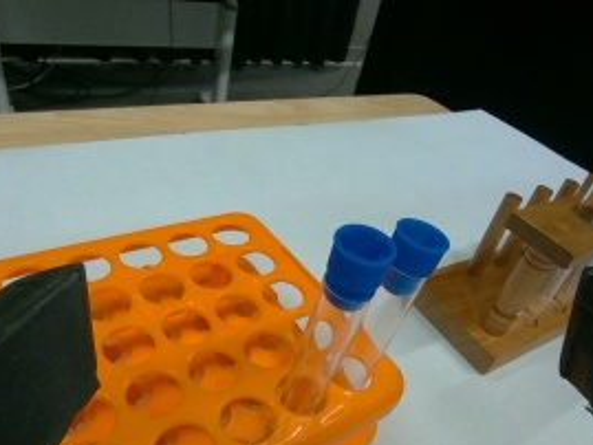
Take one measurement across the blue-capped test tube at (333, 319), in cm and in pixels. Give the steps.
True size: about 1.4 cm
Edge pixels: (313, 310), (357, 331)
Size in pixels = sqrt((357 - 313)^2 + (331 - 310)^2) = 49 px
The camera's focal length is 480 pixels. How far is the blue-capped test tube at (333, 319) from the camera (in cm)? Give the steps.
Depth = focal length * true size / size in pixels = 480 * 1.4 / 49 = 13.7 cm
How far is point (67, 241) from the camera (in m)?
0.274
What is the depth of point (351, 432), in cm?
17.1
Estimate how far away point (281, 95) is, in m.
2.169
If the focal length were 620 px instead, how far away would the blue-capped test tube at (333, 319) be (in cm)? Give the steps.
Depth = focal length * true size / size in pixels = 620 * 1.4 / 49 = 17.7 cm
